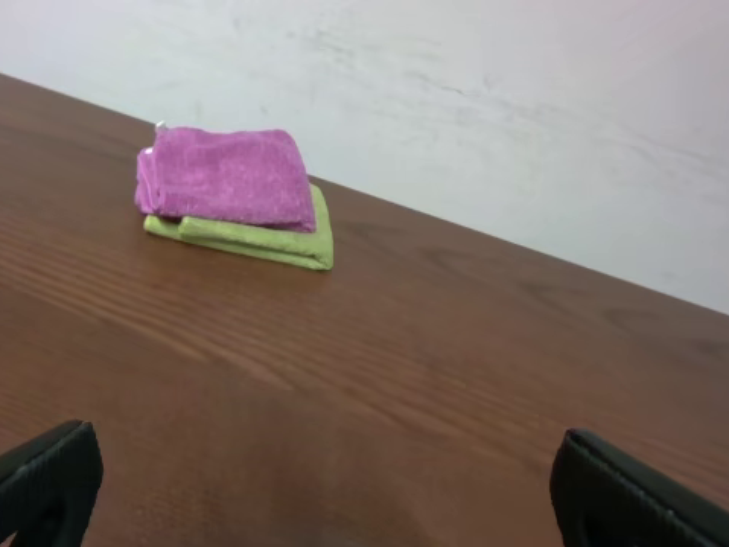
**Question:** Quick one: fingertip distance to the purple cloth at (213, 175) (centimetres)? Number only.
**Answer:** 37.8

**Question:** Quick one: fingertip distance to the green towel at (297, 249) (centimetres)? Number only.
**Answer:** 35.1

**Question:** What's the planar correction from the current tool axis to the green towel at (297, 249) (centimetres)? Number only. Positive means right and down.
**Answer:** (-2.3, 10.1)

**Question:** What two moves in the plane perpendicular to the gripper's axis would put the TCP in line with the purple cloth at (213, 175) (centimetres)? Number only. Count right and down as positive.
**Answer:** (-9.7, 4.2)

